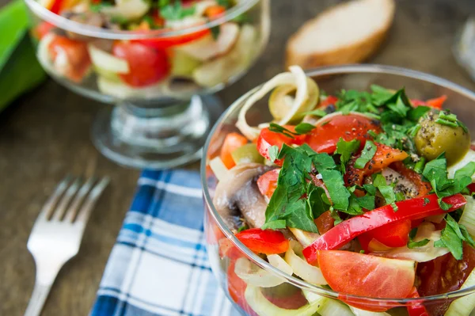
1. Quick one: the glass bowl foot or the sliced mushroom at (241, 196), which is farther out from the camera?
the glass bowl foot
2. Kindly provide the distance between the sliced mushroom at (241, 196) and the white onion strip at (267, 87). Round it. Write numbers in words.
six centimetres
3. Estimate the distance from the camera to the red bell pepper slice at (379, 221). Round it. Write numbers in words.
twenty-eight centimetres
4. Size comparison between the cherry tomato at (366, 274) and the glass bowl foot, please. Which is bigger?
the glass bowl foot
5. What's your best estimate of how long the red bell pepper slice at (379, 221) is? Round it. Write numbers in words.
six centimetres
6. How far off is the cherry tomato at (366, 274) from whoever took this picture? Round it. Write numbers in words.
twenty-seven centimetres
